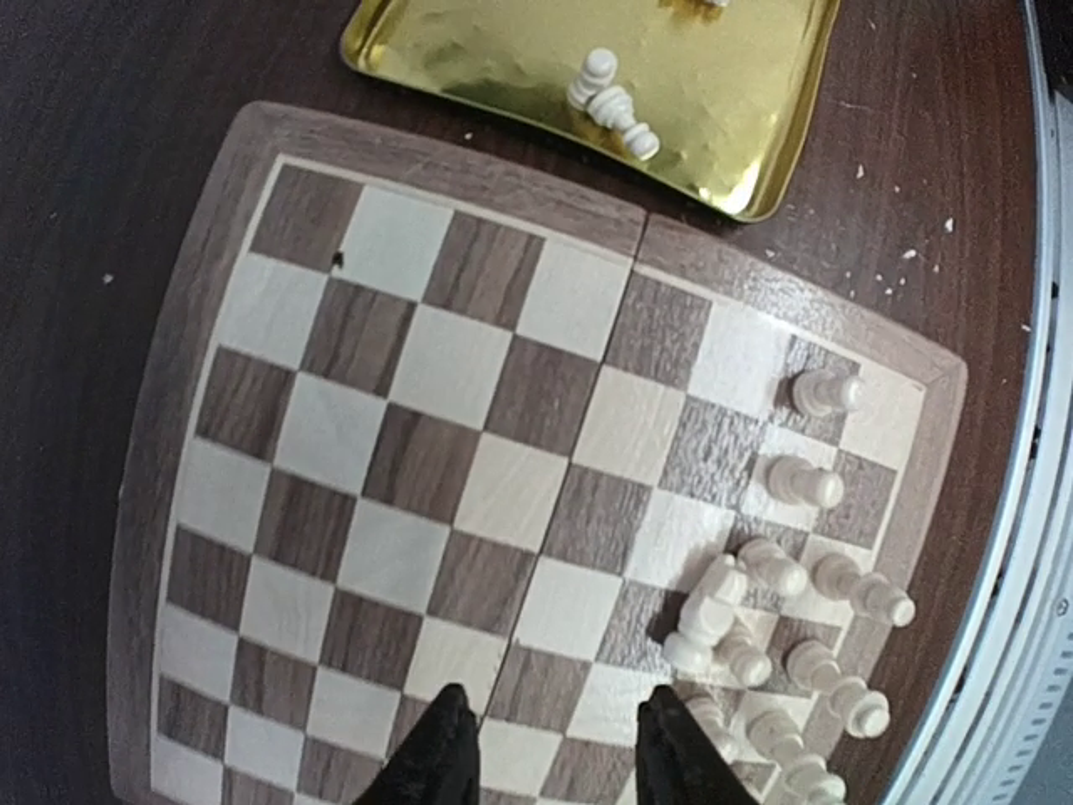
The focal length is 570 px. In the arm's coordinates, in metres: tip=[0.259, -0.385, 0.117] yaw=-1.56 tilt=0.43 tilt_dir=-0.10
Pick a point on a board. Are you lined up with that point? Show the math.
Board: pixel (463, 403)
Where the gripper would land: (545, 590)
Gap right in the image ~ -0.024 m
Gap up in the image ~ 0.058 m
Image right, in the arm's axes = (cos(yaw), sin(yaw)) = (cos(-1.56), sin(-1.56)) = (0.011, -1.000)
Image up, in the arm's axes = (-sin(yaw), cos(yaw)) = (1.000, 0.011)
Move = gap right * image right + gap up * image up = -0.024 * (0.011, -1.000) + 0.058 * (1.000, 0.011) = (0.058, 0.025) m
Goal = tip + move = (0.259, -0.385) + (0.058, 0.025) = (0.317, -0.360) m
Length of the move = sqrt(0.058**2 + 0.025**2) = 0.063 m
Lined up (within 0.02 m)? 0.063 >= 0.02, so no
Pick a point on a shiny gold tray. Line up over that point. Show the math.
Shiny gold tray: pixel (721, 79)
Where the gripper would land: (545, 590)
Gap right in the image ~ 0.071 m
Gap up in the image ~ 0.189 m
Image right, in the arm's axes = (cos(yaw), sin(yaw)) = (cos(-1.56), sin(-1.56)) = (0.011, -1.000)
Image up, in the arm's axes = (-sin(yaw), cos(yaw)) = (1.000, 0.011)
Move = gap right * image right + gap up * image up = 0.071 * (0.011, -1.000) + 0.189 * (1.000, 0.011) = (0.190, -0.069) m
Goal = tip + move = (0.259, -0.385) + (0.190, -0.069) = (0.449, -0.454) m
Length of the move = sqrt(0.190**2 + (-0.069)**2) = 0.202 m
Already lined up (within 0.02 m)? 0.202 >= 0.02, so no
